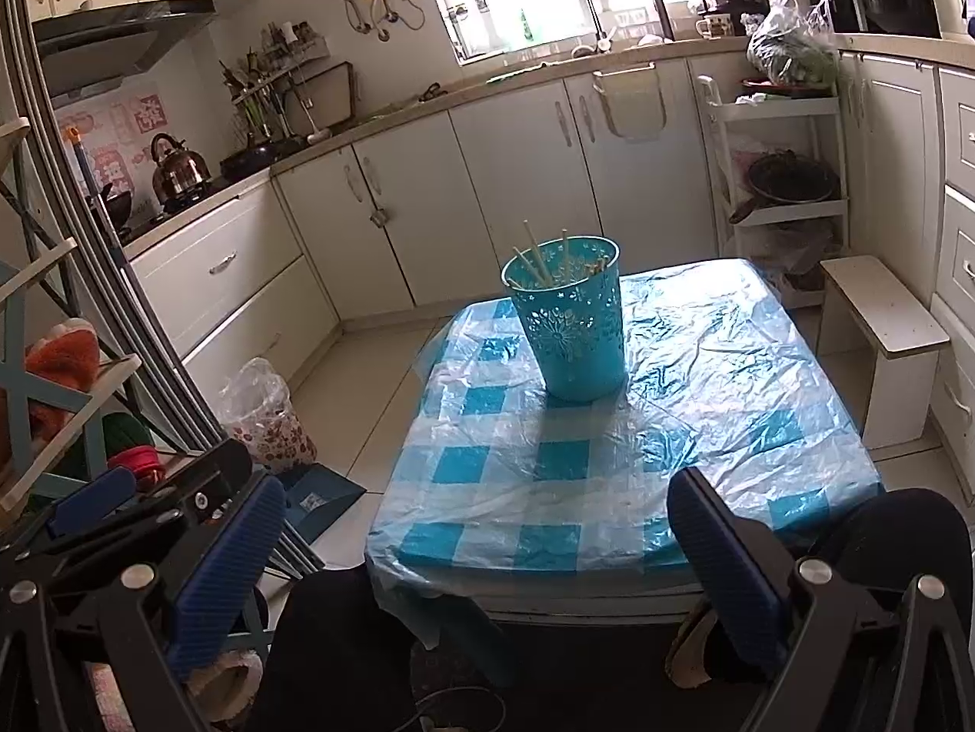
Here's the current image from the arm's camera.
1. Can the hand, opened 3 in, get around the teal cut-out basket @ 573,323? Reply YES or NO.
NO
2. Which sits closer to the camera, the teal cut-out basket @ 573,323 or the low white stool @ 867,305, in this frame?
The nearer one is the teal cut-out basket.
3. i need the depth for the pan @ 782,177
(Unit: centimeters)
104.6 cm from the camera.
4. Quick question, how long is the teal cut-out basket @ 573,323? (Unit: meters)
0.194 m or so.
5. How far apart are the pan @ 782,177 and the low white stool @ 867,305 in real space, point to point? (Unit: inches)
My estimate is 20.3 in.
